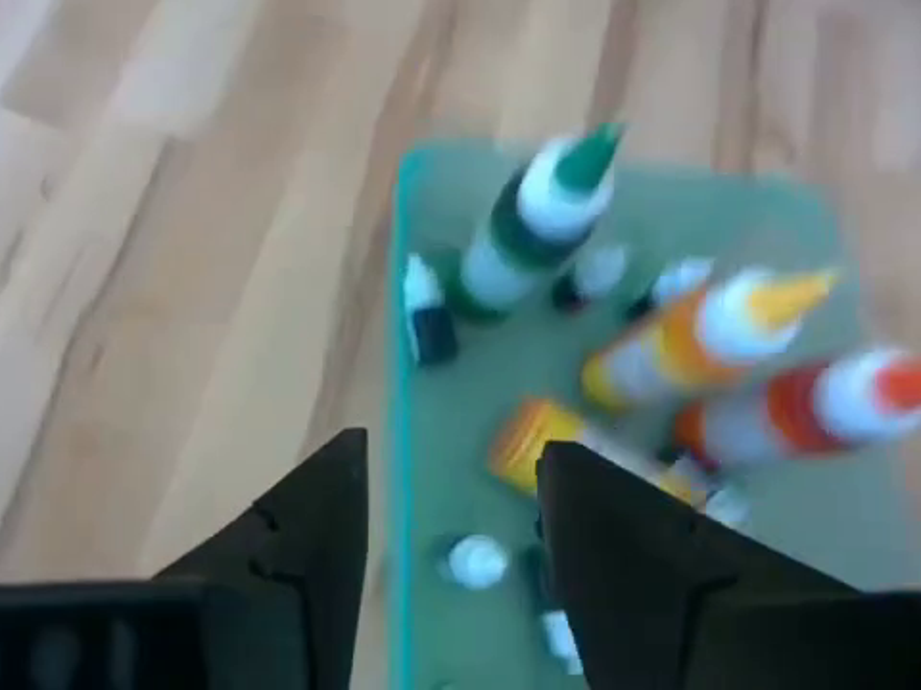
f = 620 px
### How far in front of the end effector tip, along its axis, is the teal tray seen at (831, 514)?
About 5.9 inches.

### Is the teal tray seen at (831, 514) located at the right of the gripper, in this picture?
Yes.

